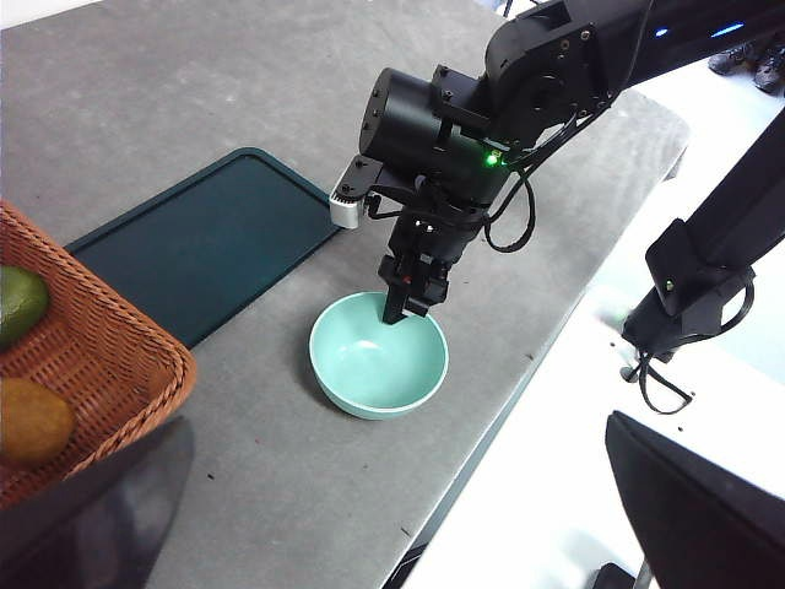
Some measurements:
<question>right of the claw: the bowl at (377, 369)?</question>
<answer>no</answer>
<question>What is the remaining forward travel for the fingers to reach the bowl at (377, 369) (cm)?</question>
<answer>about 35.9 cm</answer>
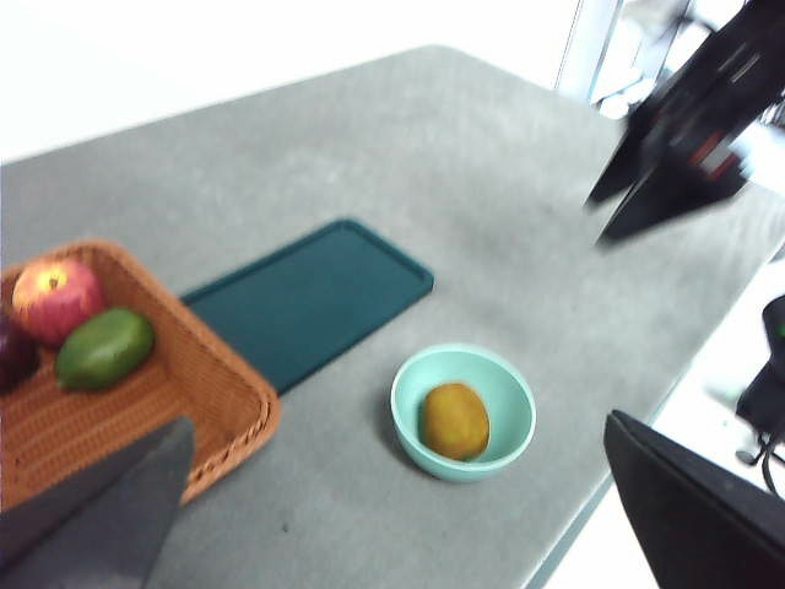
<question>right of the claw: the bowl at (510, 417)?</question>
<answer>yes</answer>
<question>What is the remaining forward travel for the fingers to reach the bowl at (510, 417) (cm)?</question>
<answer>about 31.1 cm</answer>
